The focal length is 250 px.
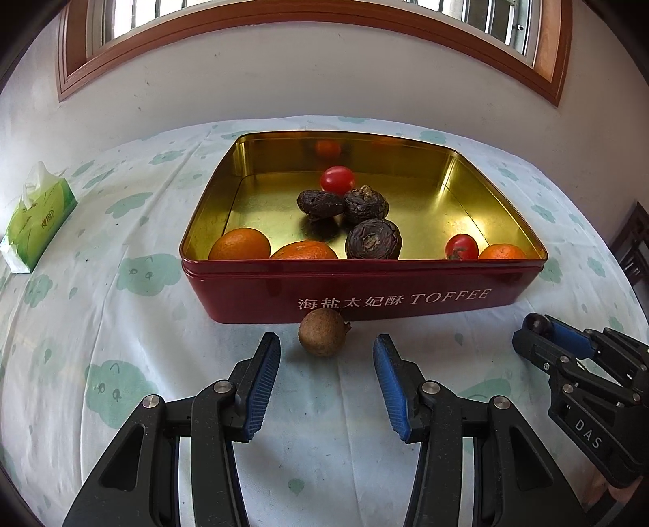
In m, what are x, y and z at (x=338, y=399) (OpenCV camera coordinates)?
(0.006, 0.063, 0.115)

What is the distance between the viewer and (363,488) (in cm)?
8.5

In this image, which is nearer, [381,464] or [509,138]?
[381,464]

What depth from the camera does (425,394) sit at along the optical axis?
7.1 cm

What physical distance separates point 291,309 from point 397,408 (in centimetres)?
7.6

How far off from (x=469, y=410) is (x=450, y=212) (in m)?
0.215

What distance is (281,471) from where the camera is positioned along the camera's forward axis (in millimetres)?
89

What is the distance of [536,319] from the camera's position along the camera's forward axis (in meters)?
0.128

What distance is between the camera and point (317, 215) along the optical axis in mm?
186

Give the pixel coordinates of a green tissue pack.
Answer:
(36,219)

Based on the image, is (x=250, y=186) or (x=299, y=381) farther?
(x=250, y=186)

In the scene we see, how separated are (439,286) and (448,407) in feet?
0.245

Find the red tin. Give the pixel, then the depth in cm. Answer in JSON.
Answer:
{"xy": [365, 292], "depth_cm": 12.3}

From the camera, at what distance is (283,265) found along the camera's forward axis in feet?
0.344

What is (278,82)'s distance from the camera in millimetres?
431

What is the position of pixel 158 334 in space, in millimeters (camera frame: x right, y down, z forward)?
(-104, 37, 126)

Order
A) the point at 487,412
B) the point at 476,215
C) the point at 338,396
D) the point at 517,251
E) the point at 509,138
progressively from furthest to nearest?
1. the point at 509,138
2. the point at 476,215
3. the point at 517,251
4. the point at 338,396
5. the point at 487,412

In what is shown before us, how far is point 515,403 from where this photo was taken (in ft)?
0.359

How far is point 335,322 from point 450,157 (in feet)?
0.778
